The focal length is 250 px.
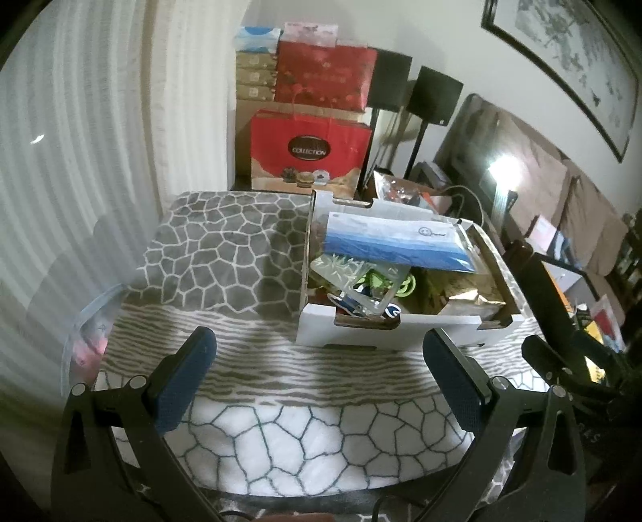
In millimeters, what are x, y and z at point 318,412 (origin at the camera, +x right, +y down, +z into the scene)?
(0, 129, 181)

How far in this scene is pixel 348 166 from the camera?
684 millimetres

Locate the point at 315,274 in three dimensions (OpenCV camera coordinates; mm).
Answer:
(-3, 13, 213)

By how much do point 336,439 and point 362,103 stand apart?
2.536 ft

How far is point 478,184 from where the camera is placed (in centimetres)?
70.3

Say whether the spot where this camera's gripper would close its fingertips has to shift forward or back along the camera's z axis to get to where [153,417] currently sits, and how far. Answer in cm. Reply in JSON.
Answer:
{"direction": "back", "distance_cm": 7.9}

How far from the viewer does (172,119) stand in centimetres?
30.1

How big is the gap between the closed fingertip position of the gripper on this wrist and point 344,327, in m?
0.066

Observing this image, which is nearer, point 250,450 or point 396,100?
point 250,450

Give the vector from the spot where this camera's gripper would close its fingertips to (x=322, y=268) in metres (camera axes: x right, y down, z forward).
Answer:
(0.003, -0.027, 0.078)

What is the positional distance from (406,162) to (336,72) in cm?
68.6

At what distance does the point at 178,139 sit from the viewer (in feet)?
1.172

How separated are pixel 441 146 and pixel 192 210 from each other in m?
1.163

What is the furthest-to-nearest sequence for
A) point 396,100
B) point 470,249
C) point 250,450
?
point 396,100, point 470,249, point 250,450

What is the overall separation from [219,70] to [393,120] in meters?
0.857

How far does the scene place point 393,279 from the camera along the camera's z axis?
0.234 m

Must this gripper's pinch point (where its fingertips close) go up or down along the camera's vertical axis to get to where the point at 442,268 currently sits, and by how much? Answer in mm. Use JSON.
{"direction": "up", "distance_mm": 26}

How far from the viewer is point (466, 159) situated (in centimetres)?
90.2

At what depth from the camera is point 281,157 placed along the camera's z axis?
647 millimetres

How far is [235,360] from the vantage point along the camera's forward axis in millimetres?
204

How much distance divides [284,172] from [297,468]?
2.261 feet

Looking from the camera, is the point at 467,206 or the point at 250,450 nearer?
the point at 250,450

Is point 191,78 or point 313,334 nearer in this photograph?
point 313,334

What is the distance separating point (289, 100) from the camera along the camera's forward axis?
61.1 cm

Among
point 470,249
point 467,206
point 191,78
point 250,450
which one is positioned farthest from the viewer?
point 467,206

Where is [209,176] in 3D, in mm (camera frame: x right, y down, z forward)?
(-251, -190, 511)

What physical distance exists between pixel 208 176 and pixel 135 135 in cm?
23.0
